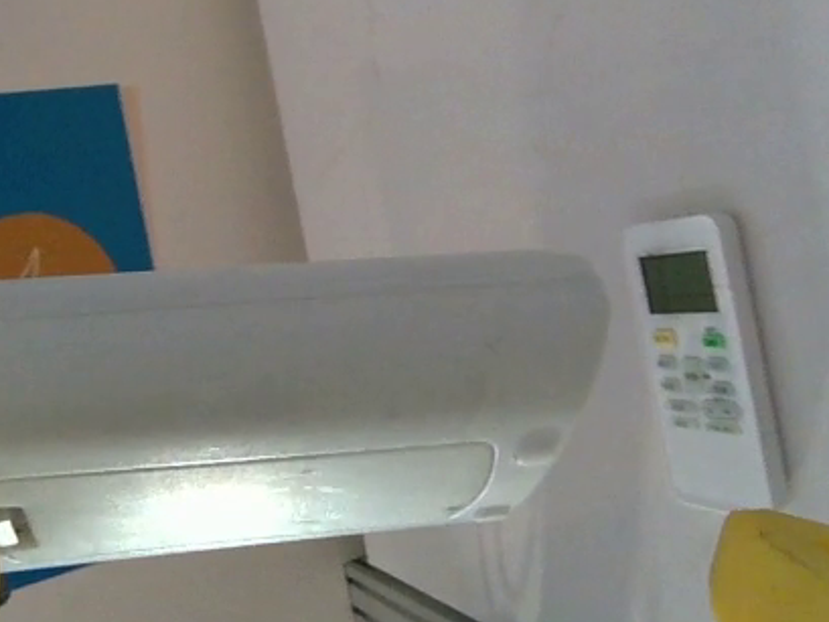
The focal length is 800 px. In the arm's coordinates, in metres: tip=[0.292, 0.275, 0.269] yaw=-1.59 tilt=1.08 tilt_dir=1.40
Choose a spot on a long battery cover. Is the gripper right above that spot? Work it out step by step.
Long battery cover: pixel (238, 499)
Where the gripper would land: (439, 515)
Error right in the image ≈ -0.008 m
Error up in the image ≈ 0.005 m
Image right, in the arm's axes = (cos(yaw), sin(yaw)) = (cos(-1.59), sin(-1.59)) = (-0.019, -1.000)
Image up, in the arm's axes = (-sin(yaw), cos(yaw)) = (1.000, -0.019)
Move = error right * image right + error up * image up = -0.008 * (-0.019, -1.000) + 0.005 * (1.000, -0.019) = (0.005, 0.008) m
New position = tip + move = (0.292, 0.275) + (0.005, 0.008) = (0.297, 0.283) m
Length of the move = sqrt(0.005^2 + 0.008^2) = 0.009 m
Lined up (within 0.02 m)? 0.009 < 0.02, so yes
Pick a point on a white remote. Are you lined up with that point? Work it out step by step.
White remote: pixel (708, 361)
Where the gripper would land: (439, 515)
Error right in the image ≈ -0.129 m (measured in the arm's xy plane; from this camera angle, the point appears right of the landing spot)
Error up in the image ≈ -0.088 m (measured in the arm's xy plane; from this camera angle, the point appears above the landing spot)
Image right, in the arm's axes = (cos(yaw), sin(yaw)) = (cos(-1.59), sin(-1.59)) = (-0.019, -1.000)
Image up, in the arm's axes = (-sin(yaw), cos(yaw)) = (1.000, -0.019)
Move = error right * image right + error up * image up = -0.129 * (-0.019, -1.000) + (-0.088) * (1.000, -0.019) = (-0.086, 0.131) m
New position = tip + move = (0.292, 0.275) + (-0.086, 0.131) = (0.206, 0.406) m
Length of the move = sqrt((-0.086)^2 + 0.131^2) = 0.157 m
Lined up (within 0.02 m)? 0.157 >= 0.02, so no
